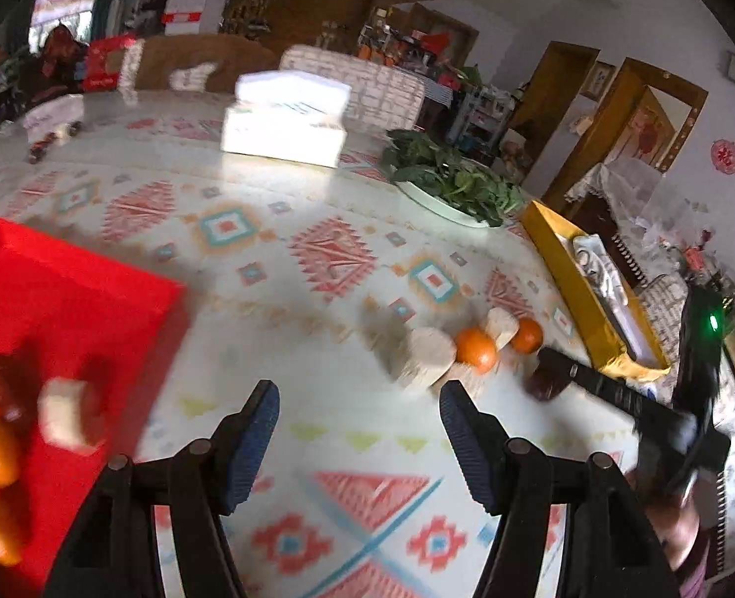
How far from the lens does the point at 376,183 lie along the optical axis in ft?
1.174

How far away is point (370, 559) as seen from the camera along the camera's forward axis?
109 mm

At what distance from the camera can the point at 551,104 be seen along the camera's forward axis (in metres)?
2.341

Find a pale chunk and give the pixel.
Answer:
[65,412]

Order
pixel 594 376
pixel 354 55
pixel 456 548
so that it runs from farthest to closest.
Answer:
1. pixel 354 55
2. pixel 594 376
3. pixel 456 548

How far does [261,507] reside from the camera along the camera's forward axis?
0.366 ft

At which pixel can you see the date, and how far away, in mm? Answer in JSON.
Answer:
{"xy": [542, 390], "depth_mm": 214}

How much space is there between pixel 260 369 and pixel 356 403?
5.8cm

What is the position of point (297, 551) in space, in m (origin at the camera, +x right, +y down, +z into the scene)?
(-0.032, 0.117, 0.102)

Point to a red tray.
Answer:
(65,288)

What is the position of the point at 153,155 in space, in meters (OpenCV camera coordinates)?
(-0.246, -0.167, 0.259)

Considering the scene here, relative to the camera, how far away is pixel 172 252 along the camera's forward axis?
0.617ft

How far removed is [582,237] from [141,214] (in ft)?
2.136

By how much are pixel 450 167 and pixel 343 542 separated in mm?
378

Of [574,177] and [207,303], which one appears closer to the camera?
[207,303]

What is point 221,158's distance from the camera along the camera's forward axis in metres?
0.290

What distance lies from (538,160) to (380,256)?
321.4 cm

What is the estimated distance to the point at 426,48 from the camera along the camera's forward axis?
6.955 ft

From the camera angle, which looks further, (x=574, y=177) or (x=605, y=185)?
(x=574, y=177)

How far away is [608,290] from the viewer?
15.78 inches
